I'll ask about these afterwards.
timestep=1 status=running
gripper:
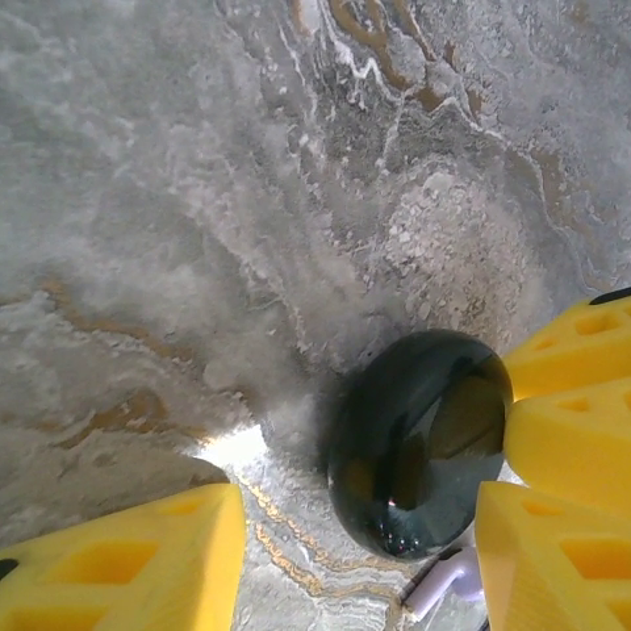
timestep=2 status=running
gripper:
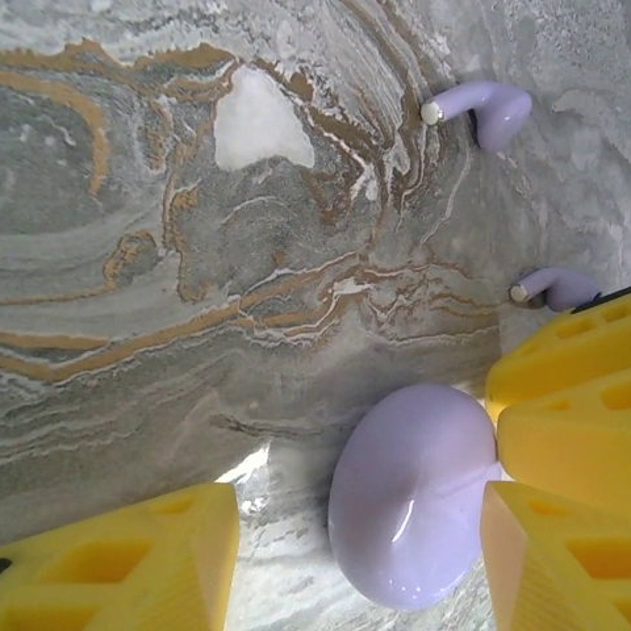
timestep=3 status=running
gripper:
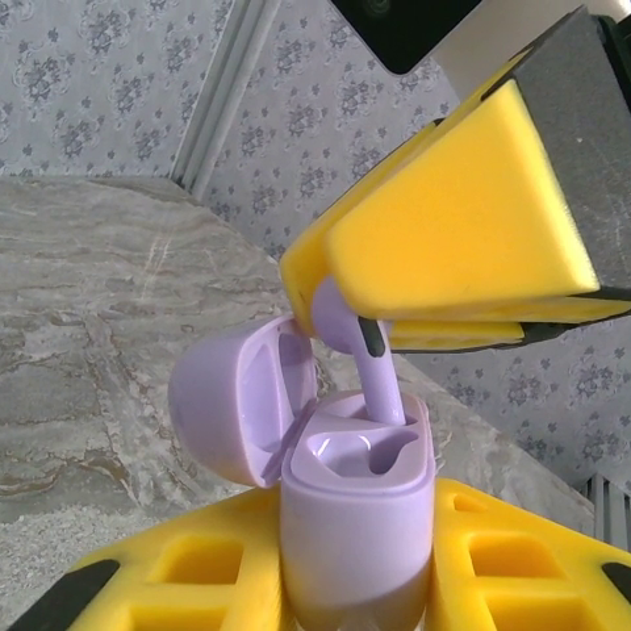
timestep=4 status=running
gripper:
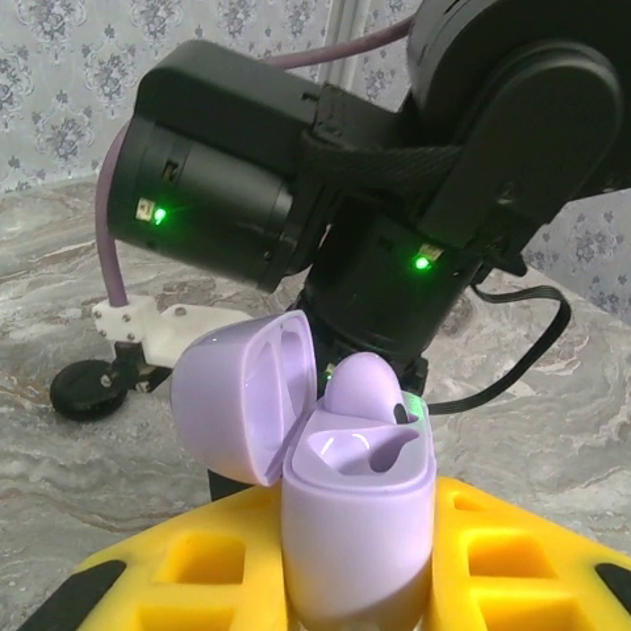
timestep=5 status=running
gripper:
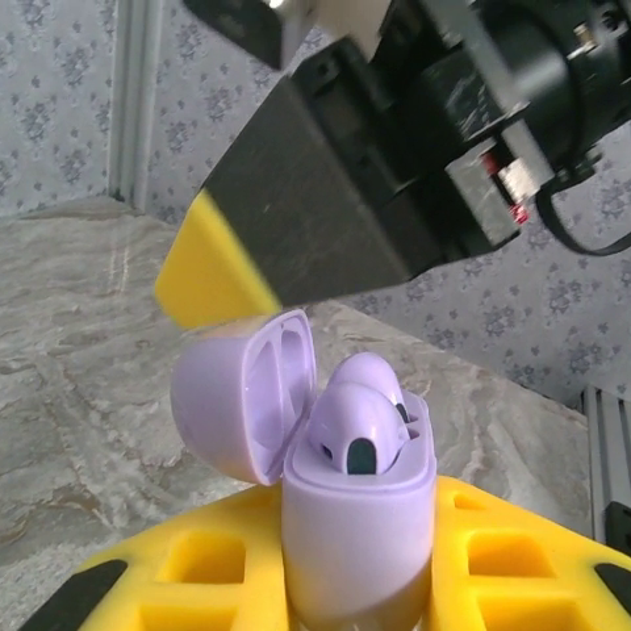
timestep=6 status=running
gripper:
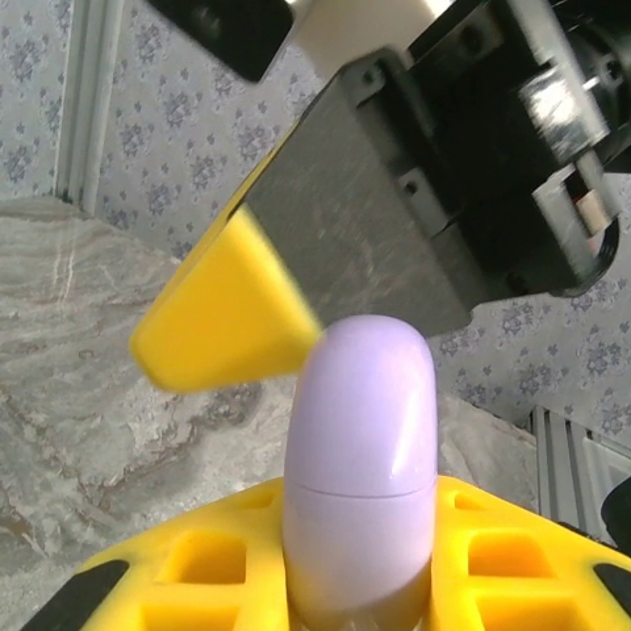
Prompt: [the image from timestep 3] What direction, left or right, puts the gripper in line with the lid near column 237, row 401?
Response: left

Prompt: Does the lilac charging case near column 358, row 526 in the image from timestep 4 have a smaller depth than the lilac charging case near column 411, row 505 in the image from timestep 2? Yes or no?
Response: Yes.

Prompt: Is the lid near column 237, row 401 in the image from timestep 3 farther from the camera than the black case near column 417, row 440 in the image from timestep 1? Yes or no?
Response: No.

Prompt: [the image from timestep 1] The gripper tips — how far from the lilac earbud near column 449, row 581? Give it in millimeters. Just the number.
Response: 72

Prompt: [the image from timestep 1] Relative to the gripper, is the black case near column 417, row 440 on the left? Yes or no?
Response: No.

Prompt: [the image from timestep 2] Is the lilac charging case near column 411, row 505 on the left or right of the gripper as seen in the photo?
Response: right

